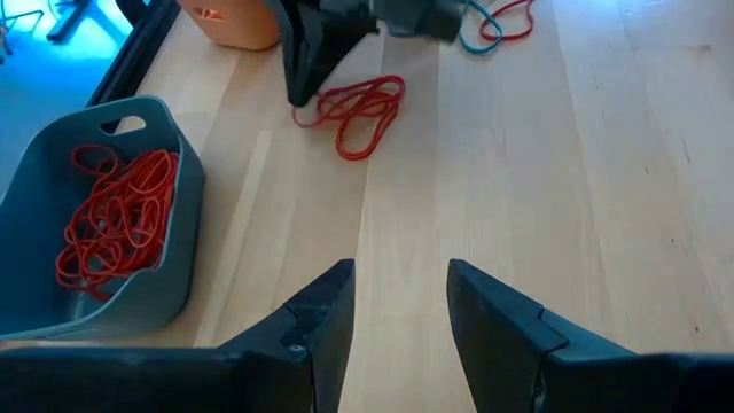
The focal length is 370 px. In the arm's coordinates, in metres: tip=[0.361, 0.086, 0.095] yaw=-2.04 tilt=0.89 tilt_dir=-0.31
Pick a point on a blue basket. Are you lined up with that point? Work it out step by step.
Blue basket: at (47, 311)
Going straight down, the gripper lands at: (430, 344)
Gap right in the image: about -0.237 m
Gap up in the image: about 0.025 m
Image right, in the arm's axes = (cos(yaw), sin(yaw)) = (cos(-2.04), sin(-2.04)) = (-0.452, -0.892)
Image up, in the arm's axes = (-sin(yaw), cos(yaw)) = (0.892, -0.452)
Move = gap right * image right + gap up * image up = -0.237 * (-0.452, -0.892) + 0.025 * (0.892, -0.452) = (0.129, 0.200) m
New position = tip + move = (0.361, 0.086) + (0.129, 0.200) = (0.490, 0.286) m
Distance to move = sqrt(0.129^2 + 0.200^2) = 0.238 m
Lined up (within 0.02 m)? 0.238 >= 0.02, so no
